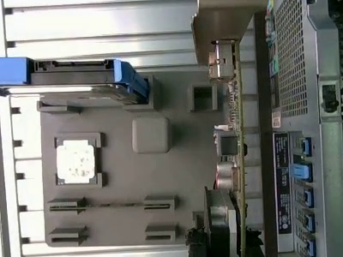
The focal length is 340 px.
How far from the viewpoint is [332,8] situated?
377 mm

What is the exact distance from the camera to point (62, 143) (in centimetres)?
40.3

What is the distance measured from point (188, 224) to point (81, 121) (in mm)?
178

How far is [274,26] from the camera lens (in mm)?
353

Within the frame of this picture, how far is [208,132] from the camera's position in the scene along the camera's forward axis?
0.40m

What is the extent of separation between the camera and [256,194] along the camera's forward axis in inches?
15.80

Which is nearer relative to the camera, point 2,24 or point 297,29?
point 297,29

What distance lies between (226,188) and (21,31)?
0.38 m

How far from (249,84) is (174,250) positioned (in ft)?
0.73

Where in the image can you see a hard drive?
(59, 76)

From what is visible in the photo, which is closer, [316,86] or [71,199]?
[316,86]

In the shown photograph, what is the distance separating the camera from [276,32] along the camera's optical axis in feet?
1.13

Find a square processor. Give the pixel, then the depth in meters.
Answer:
[77, 160], 0.399 meters

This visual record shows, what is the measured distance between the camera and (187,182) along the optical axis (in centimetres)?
40.5

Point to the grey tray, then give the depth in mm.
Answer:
(180, 183), 406 mm

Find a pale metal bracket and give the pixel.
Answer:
[218,3]

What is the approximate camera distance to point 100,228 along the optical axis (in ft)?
1.34

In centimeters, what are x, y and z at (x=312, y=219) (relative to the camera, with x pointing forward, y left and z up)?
(25.3, -11.1, -7.2)

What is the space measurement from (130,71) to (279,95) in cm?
16.7

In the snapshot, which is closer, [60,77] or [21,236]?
[60,77]

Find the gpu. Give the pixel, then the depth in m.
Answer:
[225,207], 0.136 m

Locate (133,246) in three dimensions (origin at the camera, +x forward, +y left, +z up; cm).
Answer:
(41.5, 4.7, -14.5)
